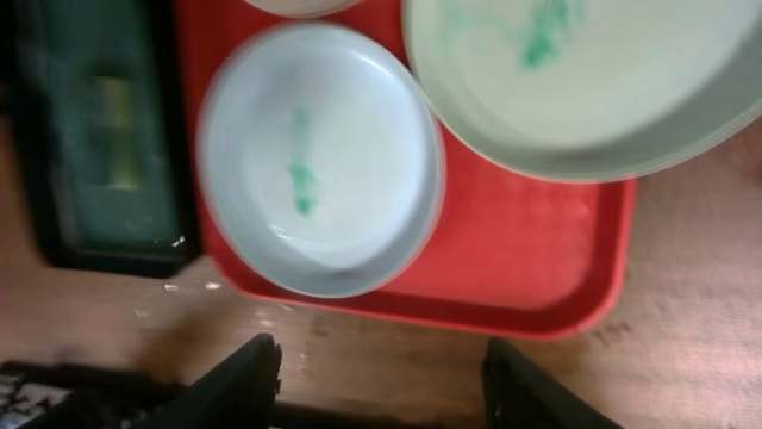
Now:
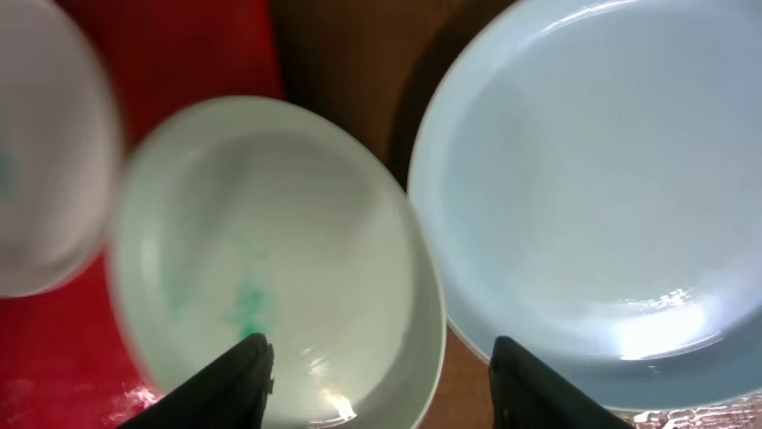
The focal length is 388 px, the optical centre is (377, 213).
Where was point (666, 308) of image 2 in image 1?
out of view
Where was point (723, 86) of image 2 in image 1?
out of view
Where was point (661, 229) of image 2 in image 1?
out of view
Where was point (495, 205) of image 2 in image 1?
out of view
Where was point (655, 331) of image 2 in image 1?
out of view
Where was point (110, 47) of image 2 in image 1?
out of view
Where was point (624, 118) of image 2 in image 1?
out of view
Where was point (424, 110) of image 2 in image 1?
out of view
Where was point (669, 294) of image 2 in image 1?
out of view
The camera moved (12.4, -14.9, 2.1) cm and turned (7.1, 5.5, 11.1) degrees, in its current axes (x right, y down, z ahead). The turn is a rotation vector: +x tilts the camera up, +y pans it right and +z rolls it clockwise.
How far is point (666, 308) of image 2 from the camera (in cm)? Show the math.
Same point in image 1: out of view, so can't triangulate
Depth by eye ≈ 17.5 cm
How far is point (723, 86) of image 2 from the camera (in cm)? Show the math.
Same point in image 1: out of view, so can't triangulate
Depth by eye ≈ 15.9 cm
